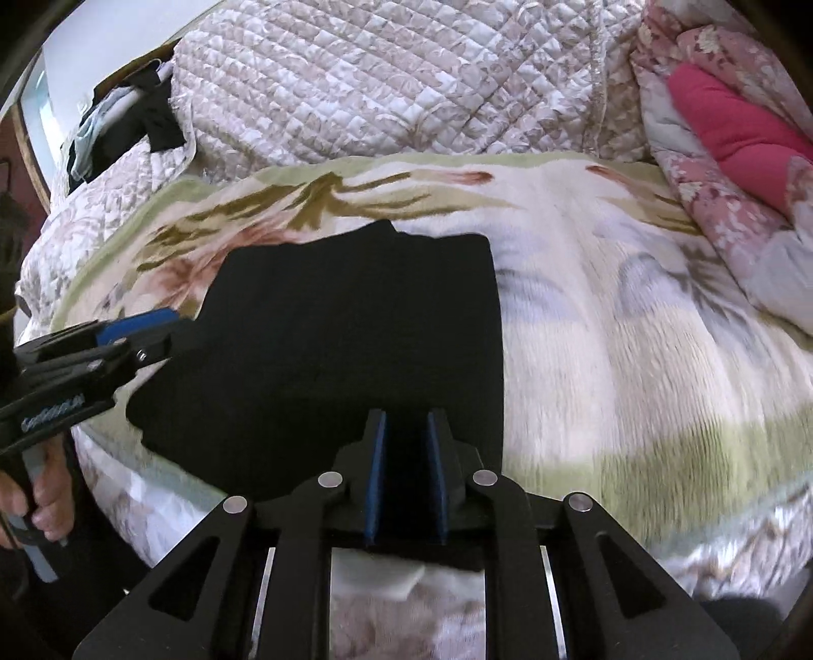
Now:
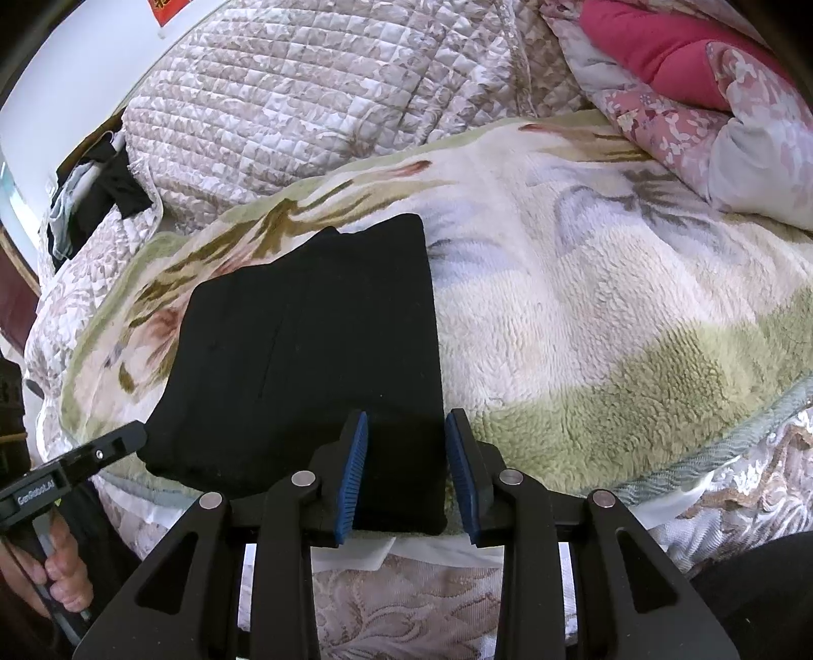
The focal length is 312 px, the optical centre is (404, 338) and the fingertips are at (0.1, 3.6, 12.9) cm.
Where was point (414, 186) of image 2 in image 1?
[478, 199]
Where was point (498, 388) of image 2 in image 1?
[553, 444]
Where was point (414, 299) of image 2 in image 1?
[478, 329]
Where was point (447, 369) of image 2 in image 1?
[508, 413]
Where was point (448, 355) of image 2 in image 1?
[509, 399]
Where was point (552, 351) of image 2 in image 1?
[600, 415]
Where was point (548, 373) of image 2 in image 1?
[594, 436]
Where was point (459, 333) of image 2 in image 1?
[521, 378]
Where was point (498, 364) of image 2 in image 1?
[555, 419]
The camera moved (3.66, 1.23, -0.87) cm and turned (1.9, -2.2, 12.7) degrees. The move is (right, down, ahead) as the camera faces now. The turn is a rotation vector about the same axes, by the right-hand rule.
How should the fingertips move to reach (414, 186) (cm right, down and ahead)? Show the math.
Same point in image 1: (478, 199)
Lens distortion: too large to triangulate
Depth by eye: about 25.6 cm
Right of the camera: about 0.9 cm
Down from the camera: about -13.7 cm
Offset = (right, down, depth) - fingertips = (0.9, -13.7, 25.6) - (0.1, 3.6, 12.9) = (0.8, -17.3, 12.7) cm
Between the fingers? no
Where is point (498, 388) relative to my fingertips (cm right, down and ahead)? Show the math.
Same point in image 1: (553, 444)
Lens distortion: too large to triangulate
Depth by eye: about 11.9 cm
Right of the camera = (x - centre x) * depth / focal length = (498 - 404) * 11.9 / 312 = 3.6 cm
Down from the camera = (y - centre y) * depth / focal length = (388 - 338) * 11.9 / 312 = 1.9 cm
Offset = (right, down, depth) - fingertips = (3.6, 1.9, 11.9) - (0.1, 3.6, 12.9) = (3.5, -1.7, -1.0) cm
Between the fingers? no
